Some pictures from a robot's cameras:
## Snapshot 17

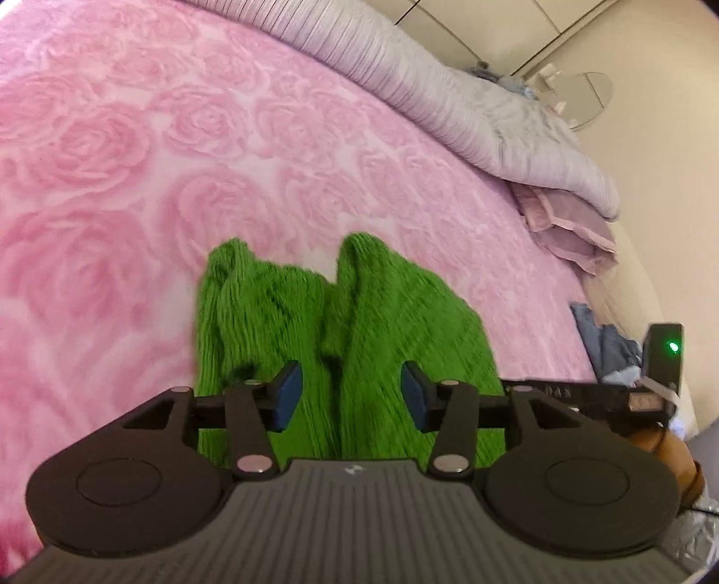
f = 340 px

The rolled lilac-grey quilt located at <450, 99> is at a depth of 64 centimeters.
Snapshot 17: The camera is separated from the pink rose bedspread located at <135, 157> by 21 centimeters.
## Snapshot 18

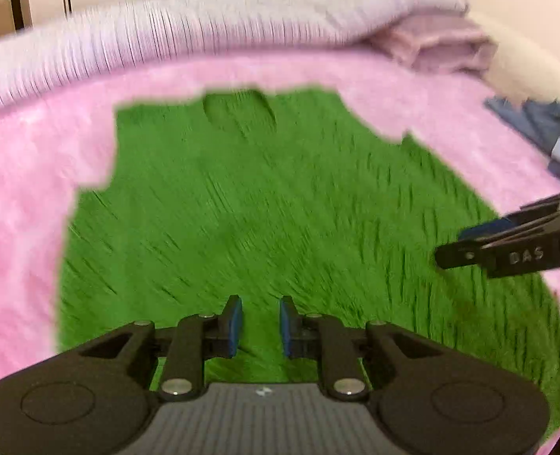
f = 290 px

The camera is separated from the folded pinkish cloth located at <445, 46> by 69 centimeters.
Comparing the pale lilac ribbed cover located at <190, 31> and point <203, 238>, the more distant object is the pale lilac ribbed cover located at <190, 31>.
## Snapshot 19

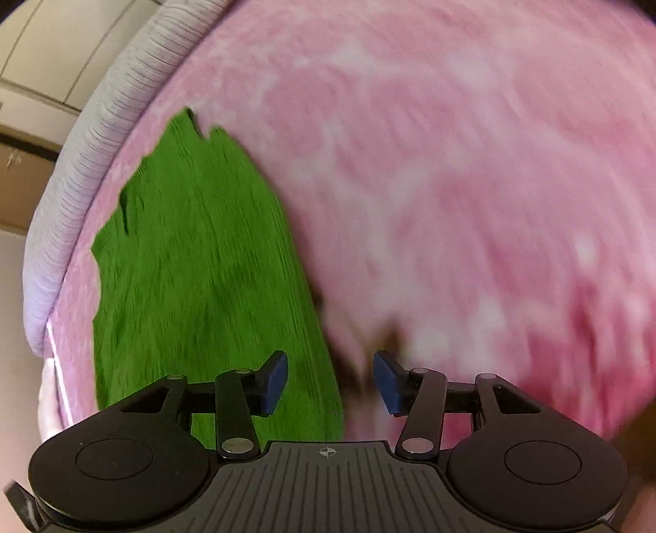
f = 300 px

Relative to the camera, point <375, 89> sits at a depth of 18 centimeters.
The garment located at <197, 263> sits 23 centimeters from the camera.
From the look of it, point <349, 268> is 16 centimeters from the camera.
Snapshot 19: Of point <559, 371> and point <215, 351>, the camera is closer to point <559, 371>.
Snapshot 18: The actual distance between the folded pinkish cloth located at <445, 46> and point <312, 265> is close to 92 centimeters.
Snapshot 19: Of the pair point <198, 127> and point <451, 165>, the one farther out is point <198, 127>.
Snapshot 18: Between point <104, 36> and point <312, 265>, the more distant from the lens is point <104, 36>.
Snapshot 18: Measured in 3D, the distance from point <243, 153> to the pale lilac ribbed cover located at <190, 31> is 41 centimeters.
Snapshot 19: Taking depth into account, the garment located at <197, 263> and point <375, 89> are 19 centimeters apart.
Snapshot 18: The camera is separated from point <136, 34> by 45 centimeters.
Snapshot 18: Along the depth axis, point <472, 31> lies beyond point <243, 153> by 36 centimeters.
